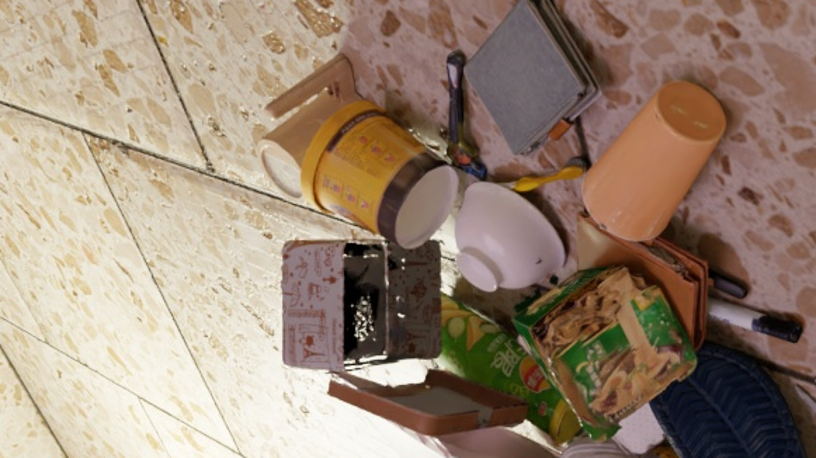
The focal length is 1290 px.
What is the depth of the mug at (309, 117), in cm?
129.6
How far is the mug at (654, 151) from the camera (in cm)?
100.0
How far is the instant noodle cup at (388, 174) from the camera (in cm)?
124.7
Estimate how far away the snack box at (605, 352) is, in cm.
110.0
